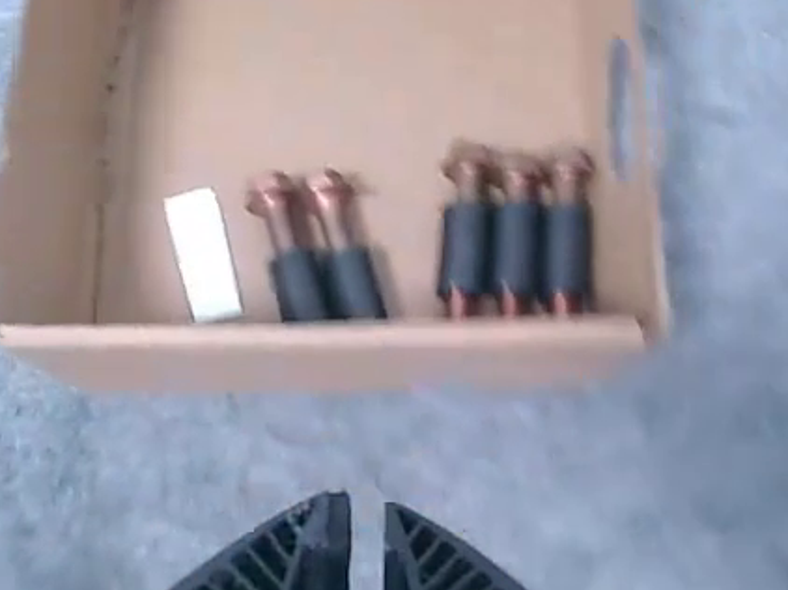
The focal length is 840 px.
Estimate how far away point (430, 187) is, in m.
0.322
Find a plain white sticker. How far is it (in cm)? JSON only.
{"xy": [193, 213], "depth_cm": 31.8}
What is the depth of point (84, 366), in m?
0.252
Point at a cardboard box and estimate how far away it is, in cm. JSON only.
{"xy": [189, 60], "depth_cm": 33.4}
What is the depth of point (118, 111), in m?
0.313
